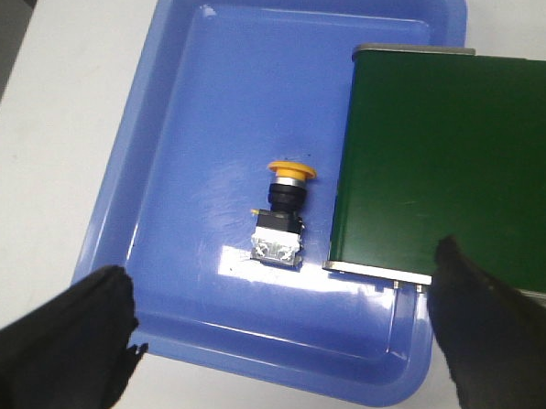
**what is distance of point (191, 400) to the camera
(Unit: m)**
Approximately 0.334 m.

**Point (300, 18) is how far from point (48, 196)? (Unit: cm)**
About 26.8 cm, straight-line.

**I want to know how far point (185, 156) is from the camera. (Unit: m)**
Roughly 0.380 m.

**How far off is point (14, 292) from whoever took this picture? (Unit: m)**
Estimated at 0.376 m.

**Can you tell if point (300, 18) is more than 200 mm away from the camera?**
Yes

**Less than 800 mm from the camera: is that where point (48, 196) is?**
Yes

